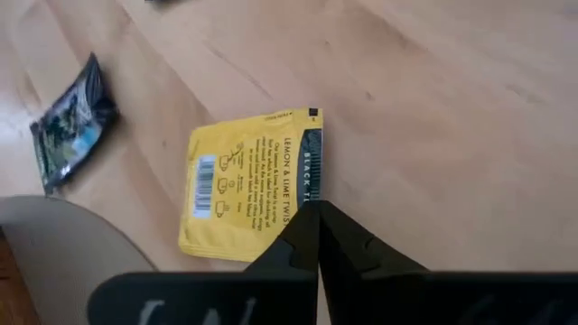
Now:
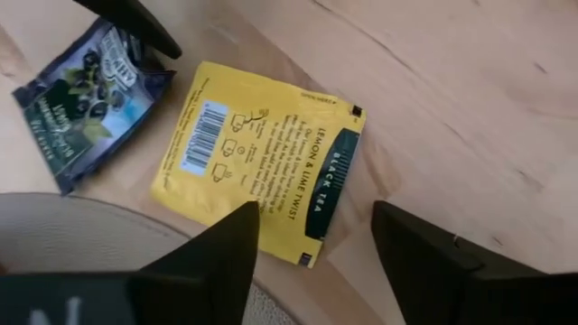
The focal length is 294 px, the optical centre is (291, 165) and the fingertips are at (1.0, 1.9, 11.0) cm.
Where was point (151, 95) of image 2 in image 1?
[100, 125]
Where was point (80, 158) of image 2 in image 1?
[59, 171]
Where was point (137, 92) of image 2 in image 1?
[93, 124]
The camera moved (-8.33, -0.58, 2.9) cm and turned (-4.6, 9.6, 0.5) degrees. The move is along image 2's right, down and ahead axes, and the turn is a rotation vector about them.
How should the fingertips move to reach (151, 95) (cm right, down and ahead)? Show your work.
Same point in image 1: (100, 125)
Lens distortion: small
Corrected for the turn = (100, 125) rotated by (4.6, -9.6, -0.5) degrees = (16, 95)
Shift in x = 16 - 151 = -135 px
Pixels from centre = 16 - 291 = -275 px
Depth = (focal length * move right - pixels from centre * move ahead) / shift = (294 * (-8.33) - (-275) * 2.9) / (-135) = (-2449.02 - (-797.5)) / (-135) = -1651.52 / (-135) = 12.2 cm
Right of the camera = (x - centre x) * depth / focal length = (151 - 291) * 12.2 / 294 = -5.8 cm
Down from the camera = (y - centre y) * depth / focal length = (95 - 165) * 12.2 / 294 = -2.9 cm
From the fingertips = (right, down, depth) - fingertips = (-5.8, -2.9, 12.2) - (1.0, 1.9, 11.0) = (-6.8, -4.8, 1.2) cm
Between the fingers? no
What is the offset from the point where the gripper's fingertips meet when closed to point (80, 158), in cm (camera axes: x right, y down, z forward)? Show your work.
Same point in image 1: (59, 171)
Lens distortion: small
Corrected for the turn = (59, 171) rotated by (4.6, -9.6, -0.5) degrees = (-35, 149)
Shift in x = -35 - 80 = -115 px
Pixels from centre = -35 - 291 = -326 px
Depth = (focal length * move right - pixels from centre * move ahead) / shift = (294 * (-8.33) - (-326) * 2.9) / (-115) = (-2449.02 - (-945.4)) / (-115) = -1503.62 / (-115) = 13.1 cm
Right of the camera ≈ -9.6 cm
Down from the camera ≈ -0.3 cm
From the fingertips = (right, down, depth) - fingertips = (-9.6, -0.3, 13.1) - (1.0, 1.9, 11.0) = (-10.6, -2.2, 2.1) cm
Between the fingers? no
